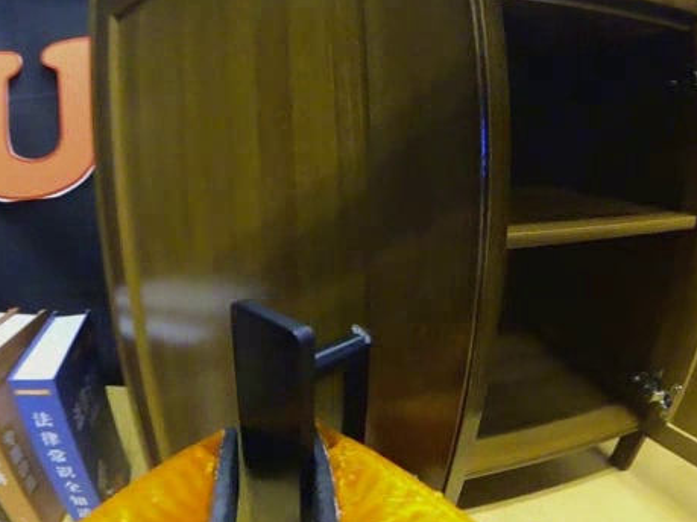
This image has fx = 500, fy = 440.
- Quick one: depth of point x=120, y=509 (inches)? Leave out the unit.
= 3.6
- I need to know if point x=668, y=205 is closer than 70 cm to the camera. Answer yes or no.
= Yes
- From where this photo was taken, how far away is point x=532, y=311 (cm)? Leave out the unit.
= 73.2
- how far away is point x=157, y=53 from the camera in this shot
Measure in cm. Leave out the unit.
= 22.2
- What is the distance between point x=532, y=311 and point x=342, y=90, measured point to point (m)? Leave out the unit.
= 0.676
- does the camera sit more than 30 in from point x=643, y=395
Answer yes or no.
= No
